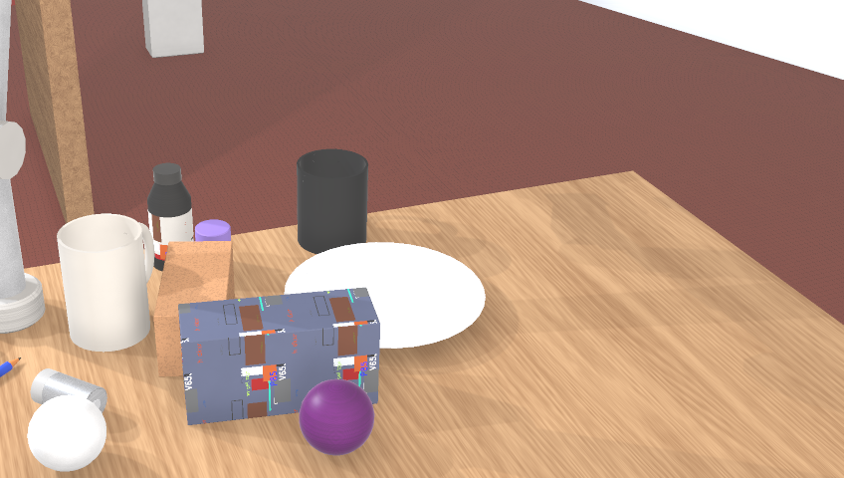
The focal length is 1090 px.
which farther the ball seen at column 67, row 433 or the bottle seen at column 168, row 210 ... The bottle
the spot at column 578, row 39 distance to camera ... 14.2 ft
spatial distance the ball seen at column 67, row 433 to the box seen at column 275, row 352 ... 0.6 ft
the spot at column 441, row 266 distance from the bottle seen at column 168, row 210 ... 1.0 ft
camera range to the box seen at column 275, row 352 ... 3.2 ft
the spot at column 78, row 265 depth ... 3.4 ft
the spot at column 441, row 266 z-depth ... 4.1 ft
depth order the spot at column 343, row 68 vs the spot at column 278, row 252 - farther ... The spot at column 343, row 68
